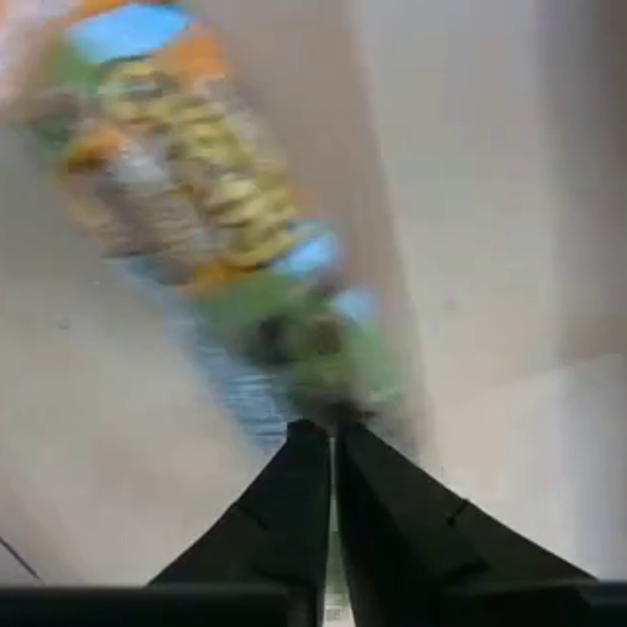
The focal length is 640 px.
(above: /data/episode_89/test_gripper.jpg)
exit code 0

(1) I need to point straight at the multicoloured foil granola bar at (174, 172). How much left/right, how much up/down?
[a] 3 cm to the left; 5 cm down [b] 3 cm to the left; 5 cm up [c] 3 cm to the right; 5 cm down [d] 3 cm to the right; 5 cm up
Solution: [b]
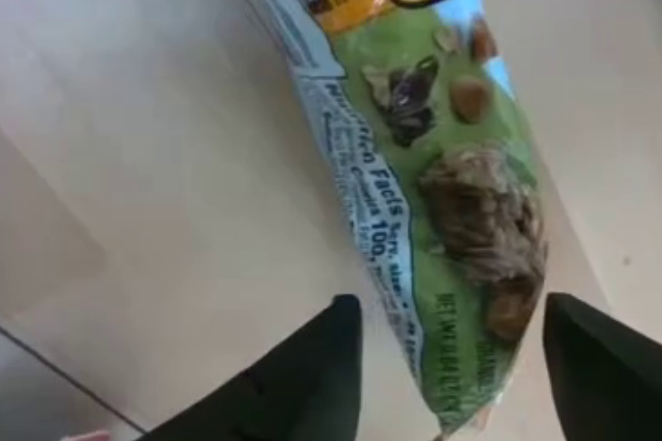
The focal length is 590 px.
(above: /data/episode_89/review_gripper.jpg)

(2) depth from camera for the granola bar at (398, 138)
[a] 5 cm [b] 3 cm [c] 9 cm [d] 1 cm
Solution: [c]
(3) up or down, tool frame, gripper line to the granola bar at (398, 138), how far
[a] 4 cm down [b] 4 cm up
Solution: [b]
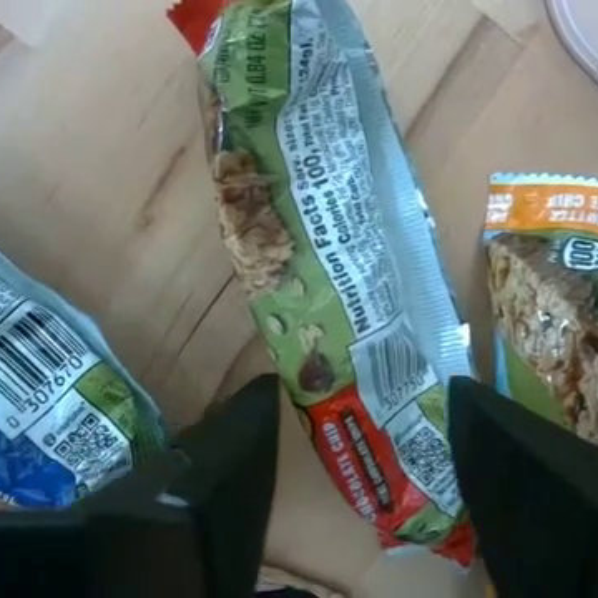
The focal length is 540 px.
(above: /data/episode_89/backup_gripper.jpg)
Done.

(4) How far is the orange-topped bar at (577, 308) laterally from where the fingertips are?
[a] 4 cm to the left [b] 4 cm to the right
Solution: [b]
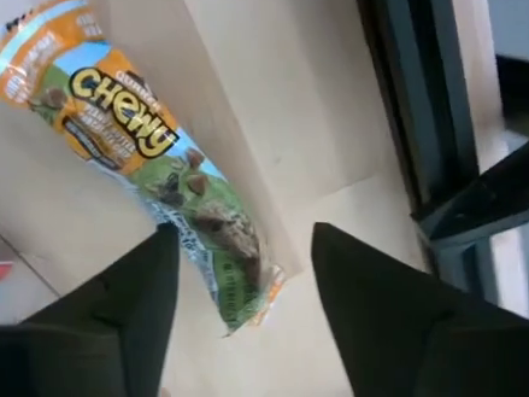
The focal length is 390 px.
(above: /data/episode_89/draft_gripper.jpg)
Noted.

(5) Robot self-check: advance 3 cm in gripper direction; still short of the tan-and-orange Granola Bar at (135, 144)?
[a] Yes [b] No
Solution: [b]
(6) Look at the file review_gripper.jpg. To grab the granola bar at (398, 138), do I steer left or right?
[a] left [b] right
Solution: [a]
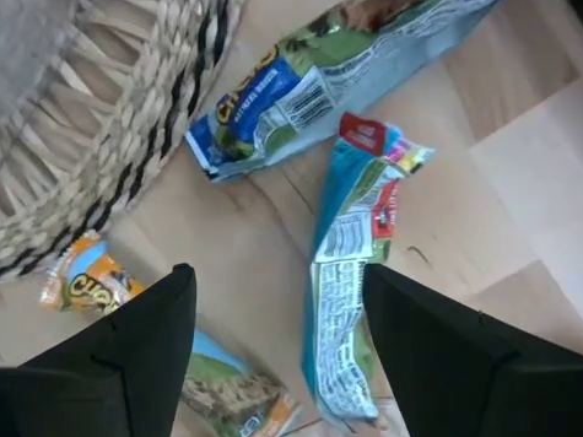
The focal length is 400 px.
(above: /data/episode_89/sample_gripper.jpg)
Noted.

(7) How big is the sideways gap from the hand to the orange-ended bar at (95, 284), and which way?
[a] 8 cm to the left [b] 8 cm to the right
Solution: [a]
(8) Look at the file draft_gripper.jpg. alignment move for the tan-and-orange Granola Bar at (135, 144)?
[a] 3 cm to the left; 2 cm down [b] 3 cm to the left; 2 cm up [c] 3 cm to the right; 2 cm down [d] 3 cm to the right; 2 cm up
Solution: [b]
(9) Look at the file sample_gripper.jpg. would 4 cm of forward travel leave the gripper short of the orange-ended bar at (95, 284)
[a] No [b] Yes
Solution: [b]
